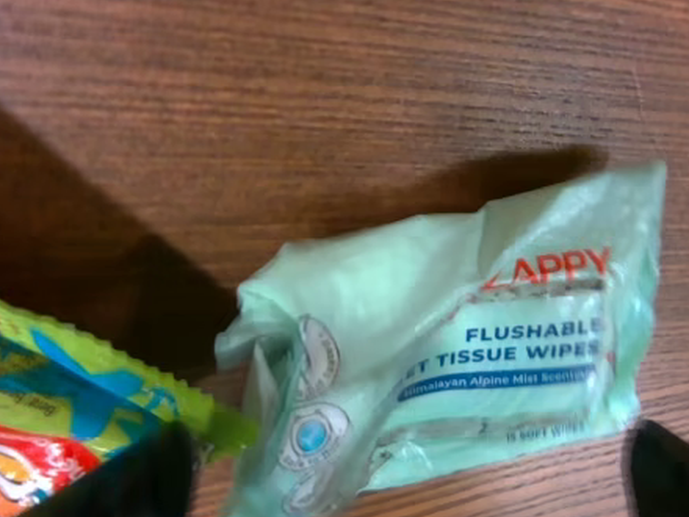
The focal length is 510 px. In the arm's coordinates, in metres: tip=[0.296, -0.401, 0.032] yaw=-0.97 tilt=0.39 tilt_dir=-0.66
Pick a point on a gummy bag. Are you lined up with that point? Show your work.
Gummy bag: pixel (36, 401)
Going straight down, the gripper lands at: (382, 398)
Error right in the image ≈ -0.061 m
Error up in the image ≈ 0.014 m
Image right, in the arm's axes = (cos(yaw), sin(yaw)) = (cos(-0.97), sin(-0.97)) = (0.565, -0.825)
Image up, in the arm's axes = (-sin(yaw), cos(yaw)) = (0.825, 0.565)
Move = error right · image right + error up · image up = -0.061 · (0.565, -0.825) + 0.014 · (0.825, 0.565) = (-0.023, 0.058) m
Target = tip + move = (0.296, -0.401) + (-0.023, 0.058) = (0.273, -0.343) m
Length of the move = √((-0.023)² + 0.058²) = 0.062 m
Lined up (within 0.02 m)? 0.062 ≥ 0.02, so no
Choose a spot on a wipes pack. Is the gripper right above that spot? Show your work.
Wipes pack: pixel (440, 332)
Going straight down, the gripper lands at: (382, 398)
Error right in the image ≈ 0.013 m
Error up in the image ≈ 0.014 m
Image right, in the arm's axes = (cos(yaw), sin(yaw)) = (cos(-0.97), sin(-0.97)) = (0.565, -0.825)
Image up, in the arm's axes = (-sin(yaw), cos(yaw)) = (0.825, 0.565)
Move = error right · image right + error up · image up = 0.013 · (0.565, -0.825) + 0.014 · (0.825, 0.565) = (0.019, -0.003) m
Target = tip + move = (0.296, -0.401) + (0.019, -0.003) = (0.315, -0.404) m
Length of the move = √(0.019² + (-0.003)²) = 0.019 m
Lined up (within 0.02 m)? 0.019 < 0.02, so yes
